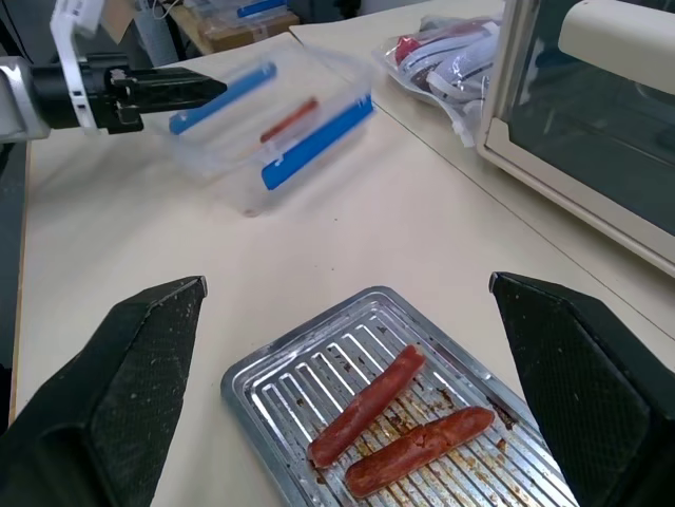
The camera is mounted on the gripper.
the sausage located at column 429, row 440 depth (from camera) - 19 centimeters
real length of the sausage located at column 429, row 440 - 8 centimeters
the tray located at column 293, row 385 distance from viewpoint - 23 centimeters
